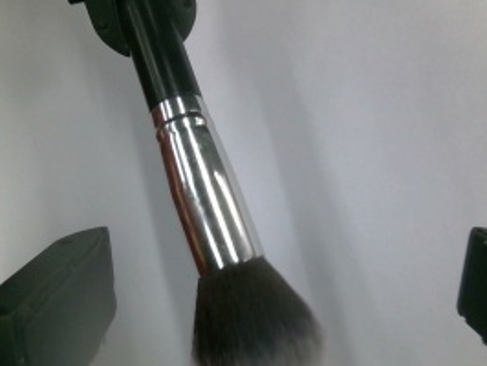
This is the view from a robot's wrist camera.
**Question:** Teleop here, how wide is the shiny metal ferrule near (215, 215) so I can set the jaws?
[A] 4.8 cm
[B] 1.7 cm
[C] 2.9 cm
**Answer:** [B] 1.7 cm

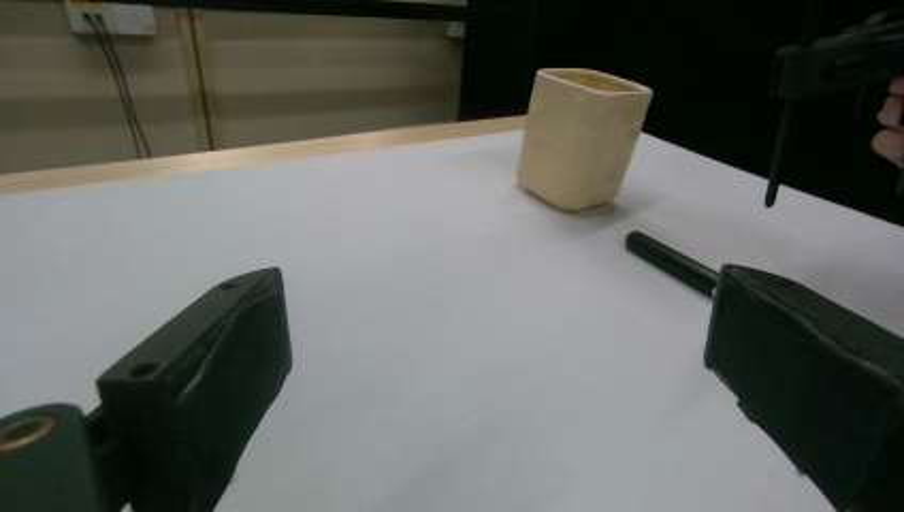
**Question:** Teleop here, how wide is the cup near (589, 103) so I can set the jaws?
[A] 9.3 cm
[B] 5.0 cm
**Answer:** [A] 9.3 cm

